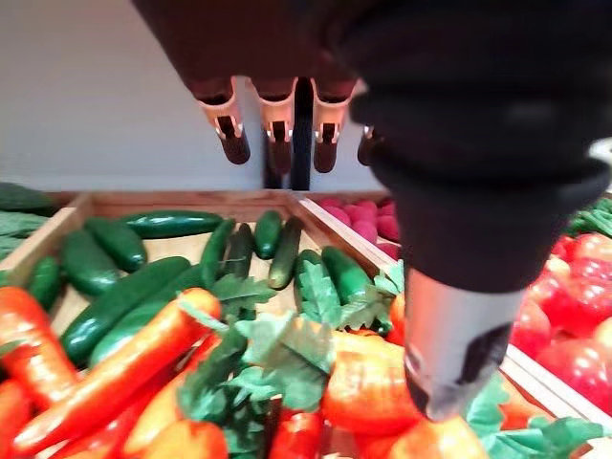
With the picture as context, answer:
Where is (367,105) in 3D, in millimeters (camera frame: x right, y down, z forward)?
(10, -24, 54)

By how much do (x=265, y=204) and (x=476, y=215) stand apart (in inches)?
20.57

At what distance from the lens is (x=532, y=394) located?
18.2cm

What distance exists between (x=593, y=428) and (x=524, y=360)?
2.82 inches

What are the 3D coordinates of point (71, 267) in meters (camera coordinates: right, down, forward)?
(-0.247, 0.030, 0.294)

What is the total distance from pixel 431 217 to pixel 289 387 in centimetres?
12.3

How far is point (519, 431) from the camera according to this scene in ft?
0.472

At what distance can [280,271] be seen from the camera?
1.146 feet

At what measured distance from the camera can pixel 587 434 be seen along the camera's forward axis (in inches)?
5.29

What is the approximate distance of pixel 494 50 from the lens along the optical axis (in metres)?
0.037

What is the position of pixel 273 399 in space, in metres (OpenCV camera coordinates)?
(-0.021, 0.083, 0.149)

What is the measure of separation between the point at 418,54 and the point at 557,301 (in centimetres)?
34.7

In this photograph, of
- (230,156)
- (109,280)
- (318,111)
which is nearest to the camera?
(318,111)

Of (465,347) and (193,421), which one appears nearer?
(465,347)

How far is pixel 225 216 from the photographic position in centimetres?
52.7

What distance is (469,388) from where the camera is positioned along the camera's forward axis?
0.222ft

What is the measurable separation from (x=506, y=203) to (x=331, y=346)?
0.107m

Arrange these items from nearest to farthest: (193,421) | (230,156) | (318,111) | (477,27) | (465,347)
(477,27) < (465,347) < (193,421) < (318,111) < (230,156)

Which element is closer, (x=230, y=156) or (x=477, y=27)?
(x=477, y=27)

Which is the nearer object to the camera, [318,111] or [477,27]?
[477,27]

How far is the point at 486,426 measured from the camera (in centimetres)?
14.5

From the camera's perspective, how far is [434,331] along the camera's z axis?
62 mm

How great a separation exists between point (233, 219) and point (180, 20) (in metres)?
0.392
